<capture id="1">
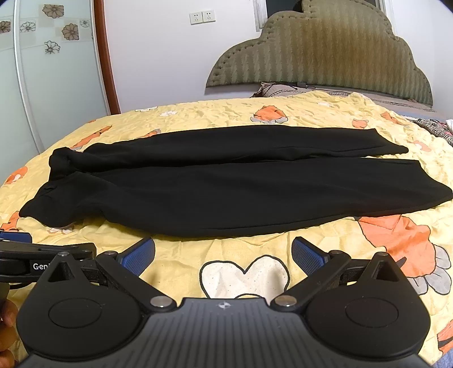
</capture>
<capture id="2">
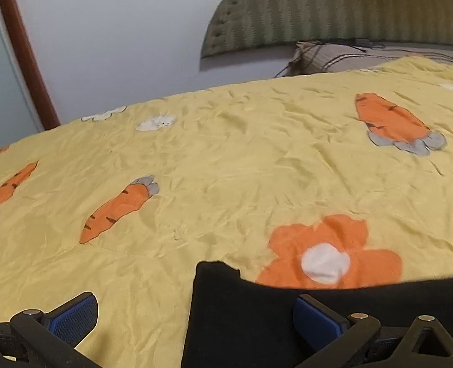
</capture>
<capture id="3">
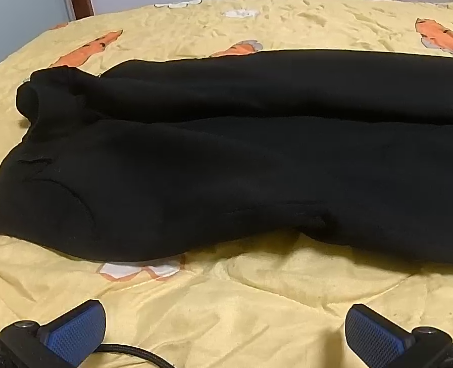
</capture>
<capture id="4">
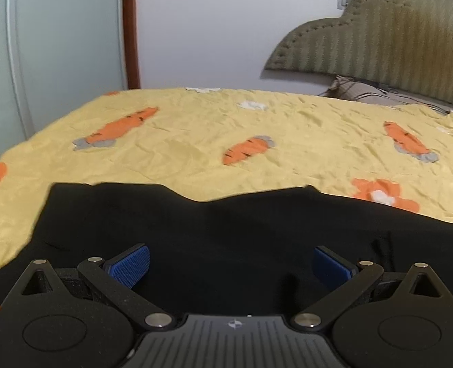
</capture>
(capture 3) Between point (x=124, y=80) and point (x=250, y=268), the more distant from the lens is point (x=124, y=80).
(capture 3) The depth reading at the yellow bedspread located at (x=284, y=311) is 7.0 in.
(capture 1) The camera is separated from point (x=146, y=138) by 16.5 in.
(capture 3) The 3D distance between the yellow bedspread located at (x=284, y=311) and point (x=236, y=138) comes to 5.8 in.
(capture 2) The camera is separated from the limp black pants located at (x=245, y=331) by 5.3 in.
